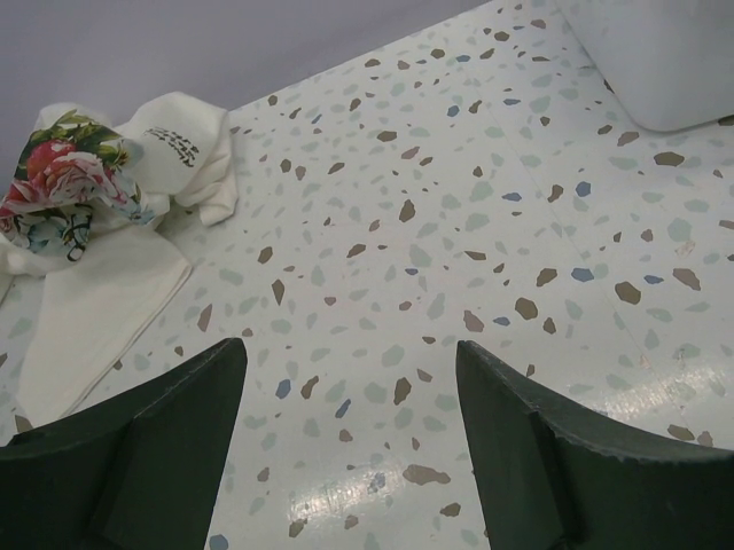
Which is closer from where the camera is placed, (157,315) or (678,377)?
(678,377)

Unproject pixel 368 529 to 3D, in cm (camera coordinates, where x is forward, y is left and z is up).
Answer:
(28.9, 0.4, -16.4)

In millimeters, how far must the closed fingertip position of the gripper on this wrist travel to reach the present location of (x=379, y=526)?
197

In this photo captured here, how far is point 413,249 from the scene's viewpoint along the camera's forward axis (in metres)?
0.39

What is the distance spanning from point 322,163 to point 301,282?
0.462 ft

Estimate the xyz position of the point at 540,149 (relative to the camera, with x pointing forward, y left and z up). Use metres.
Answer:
(0.400, -0.150, 0.116)

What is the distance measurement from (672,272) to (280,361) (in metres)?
0.30

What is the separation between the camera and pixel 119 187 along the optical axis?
371 mm

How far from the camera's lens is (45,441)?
0.07m

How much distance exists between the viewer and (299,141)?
1.614ft

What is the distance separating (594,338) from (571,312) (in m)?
0.02

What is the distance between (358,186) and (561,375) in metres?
0.25

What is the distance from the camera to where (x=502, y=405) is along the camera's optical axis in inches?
3.88

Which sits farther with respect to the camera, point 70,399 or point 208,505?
point 70,399

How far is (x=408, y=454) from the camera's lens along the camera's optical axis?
1.002ft

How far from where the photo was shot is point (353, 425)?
12.80 inches

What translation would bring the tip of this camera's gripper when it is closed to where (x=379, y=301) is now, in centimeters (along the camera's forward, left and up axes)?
(22.0, -1.2, 0.5)

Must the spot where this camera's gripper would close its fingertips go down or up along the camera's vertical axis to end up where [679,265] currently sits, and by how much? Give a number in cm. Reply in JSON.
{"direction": "up", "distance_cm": 3.4}

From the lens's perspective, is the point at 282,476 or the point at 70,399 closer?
the point at 282,476

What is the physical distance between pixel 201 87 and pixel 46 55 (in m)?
0.16

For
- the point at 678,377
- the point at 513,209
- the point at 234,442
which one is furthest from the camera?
the point at 513,209

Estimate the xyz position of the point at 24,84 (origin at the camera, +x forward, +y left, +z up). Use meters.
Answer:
(0.508, 0.402, 0.223)

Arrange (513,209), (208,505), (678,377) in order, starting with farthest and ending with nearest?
(513,209), (678,377), (208,505)

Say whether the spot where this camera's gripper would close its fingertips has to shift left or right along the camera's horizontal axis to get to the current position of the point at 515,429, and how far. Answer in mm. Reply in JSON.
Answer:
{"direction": "right", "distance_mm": 37}

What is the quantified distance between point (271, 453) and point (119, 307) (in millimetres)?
222

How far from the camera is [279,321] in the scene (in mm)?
386

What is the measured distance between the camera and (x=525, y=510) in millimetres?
85
